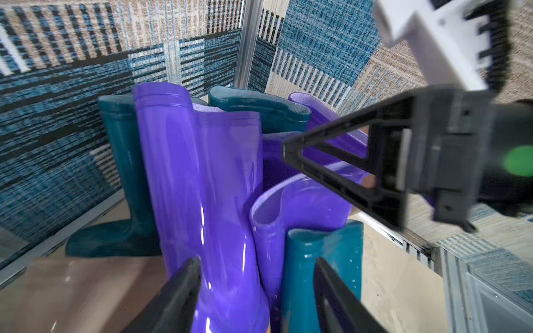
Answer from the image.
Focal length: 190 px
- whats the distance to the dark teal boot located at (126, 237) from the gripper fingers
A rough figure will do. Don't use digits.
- twelve inches
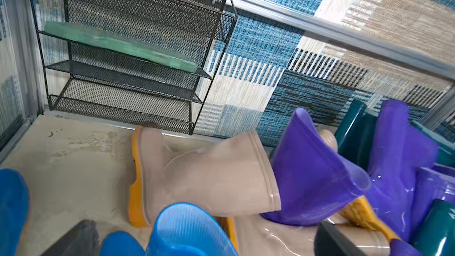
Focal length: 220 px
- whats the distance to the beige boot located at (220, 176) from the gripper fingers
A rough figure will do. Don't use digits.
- twelve inches
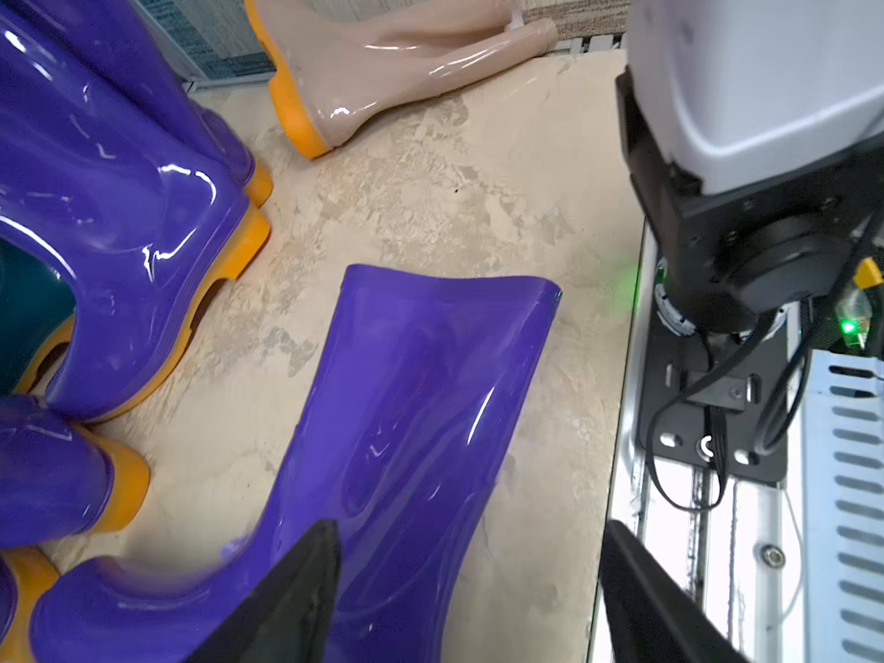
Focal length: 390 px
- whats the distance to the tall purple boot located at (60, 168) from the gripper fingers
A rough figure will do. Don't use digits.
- sixteen inches
